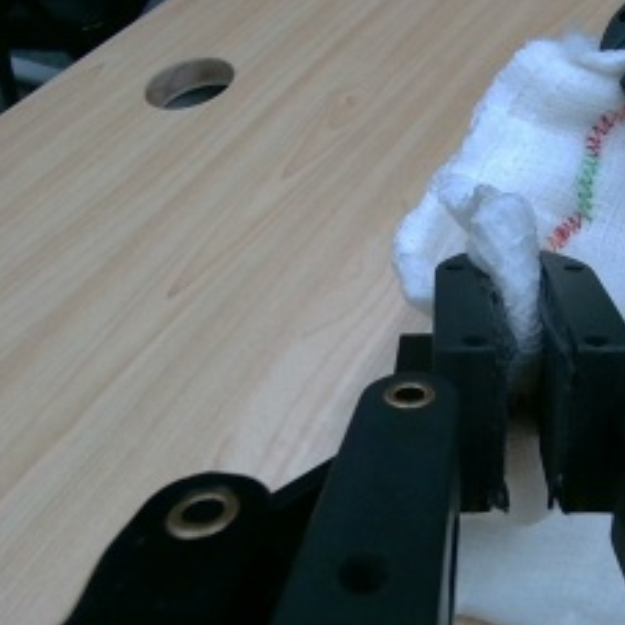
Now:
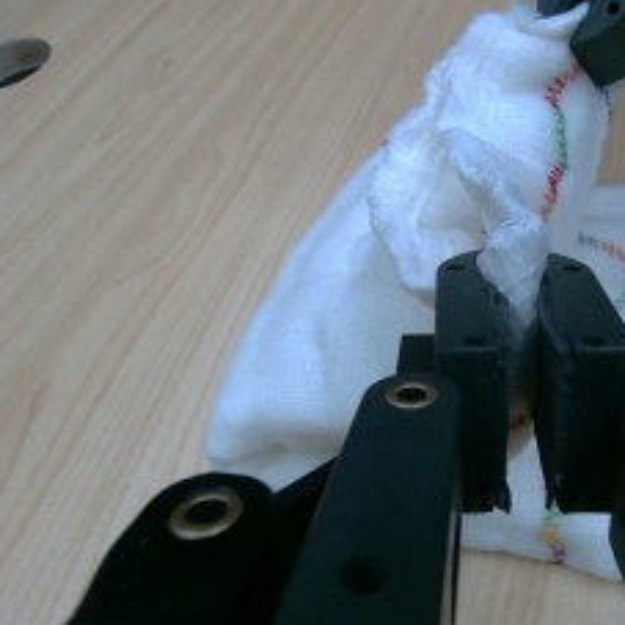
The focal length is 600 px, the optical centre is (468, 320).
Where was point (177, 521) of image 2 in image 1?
on the gripper
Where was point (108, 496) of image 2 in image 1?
hidden
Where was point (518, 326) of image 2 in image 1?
moved
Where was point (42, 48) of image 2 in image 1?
[224, 69]
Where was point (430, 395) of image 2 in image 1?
on the gripper
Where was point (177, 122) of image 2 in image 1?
[363, 166]
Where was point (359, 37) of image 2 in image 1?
hidden
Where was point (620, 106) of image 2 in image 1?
out of view
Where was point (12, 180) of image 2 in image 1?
[196, 205]
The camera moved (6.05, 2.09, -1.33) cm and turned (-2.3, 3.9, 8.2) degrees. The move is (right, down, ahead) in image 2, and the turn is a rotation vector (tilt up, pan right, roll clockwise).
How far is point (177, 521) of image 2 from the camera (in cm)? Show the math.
In image 1: it moves with the camera, so can't triangulate
Depth by eye ≈ 5.9 cm
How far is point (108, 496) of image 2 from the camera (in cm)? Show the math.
In image 1: hidden, so can't triangulate
Depth by eye ≈ 17.9 cm
